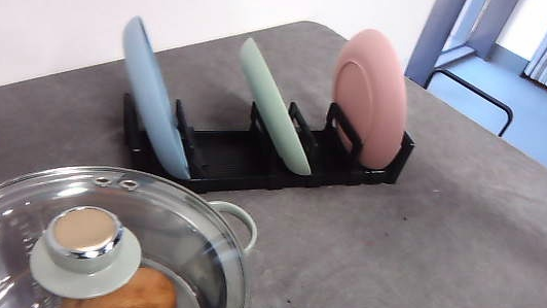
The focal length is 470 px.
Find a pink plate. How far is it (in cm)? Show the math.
Position in the image: (371, 95)
Opposite edges: (360, 164), (381, 33)
Size in the image = sqrt((381 - 360)**2 + (164 - 33)**2) = 133 px
Actual size ~ 18.7 cm
Depth = focal length * actual size / size in the image = 470 * 18.7 / 133 = 66.1 cm
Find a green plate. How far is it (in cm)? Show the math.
Position in the image: (275, 106)
Opposite edges: (243, 44), (300, 174)
Size in the image = sqrt((300 - 243)**2 + (174 - 44)**2) = 142 px
Actual size ~ 19.0 cm
Depth = focal length * actual size / size in the image = 470 * 19.0 / 142 = 62.9 cm
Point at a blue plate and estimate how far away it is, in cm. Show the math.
Position in the image: (151, 95)
Opposite edges: (128, 20), (175, 177)
Size in the image = sqrt((175 - 128)**2 + (177 - 20)**2) = 164 px
Actual size ~ 18.5 cm
Depth = focal length * actual size / size in the image = 470 * 18.5 / 164 = 53.0 cm
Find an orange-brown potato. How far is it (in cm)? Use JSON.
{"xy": [119, 305], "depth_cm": 38.9}
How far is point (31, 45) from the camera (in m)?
0.701
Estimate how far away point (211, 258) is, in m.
0.422
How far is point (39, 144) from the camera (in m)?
0.637
